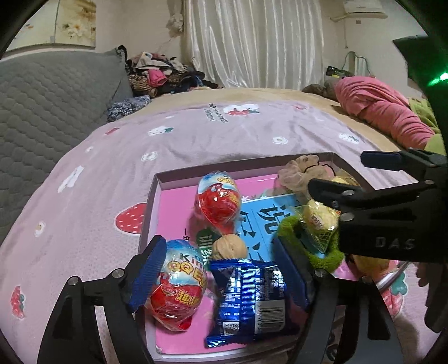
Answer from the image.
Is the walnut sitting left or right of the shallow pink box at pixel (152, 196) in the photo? right
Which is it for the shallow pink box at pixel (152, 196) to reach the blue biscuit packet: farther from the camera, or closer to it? closer
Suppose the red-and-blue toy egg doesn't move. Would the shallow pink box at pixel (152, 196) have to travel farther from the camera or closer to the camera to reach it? closer
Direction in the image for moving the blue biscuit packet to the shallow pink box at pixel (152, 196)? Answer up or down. up
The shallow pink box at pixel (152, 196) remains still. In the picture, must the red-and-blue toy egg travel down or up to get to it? up
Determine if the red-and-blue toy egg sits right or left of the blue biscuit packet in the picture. left
